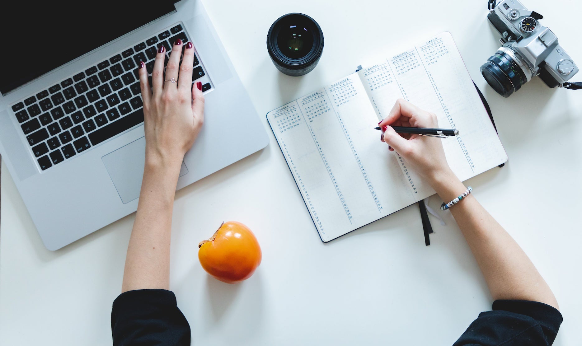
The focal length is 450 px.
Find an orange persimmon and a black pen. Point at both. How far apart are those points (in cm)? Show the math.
Orange persimmon: at (230, 253), depth: about 60.3 cm
Black pen: at (424, 131), depth: about 62.1 cm
Gap across the image: about 30.9 cm
Depth gap = 62.1 - 60.3 = 1.8 cm
Straight-line distance = sqrt(gap across the image^2 + depth gap^2) = sqrt(30.9^2 + 1.8^2) = 31.0 cm
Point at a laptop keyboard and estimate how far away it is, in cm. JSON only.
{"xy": [94, 102], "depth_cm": 64.2}
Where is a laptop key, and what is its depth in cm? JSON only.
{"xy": [116, 127], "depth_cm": 64.6}
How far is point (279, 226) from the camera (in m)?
0.67
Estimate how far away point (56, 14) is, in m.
0.60
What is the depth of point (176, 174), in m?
0.64
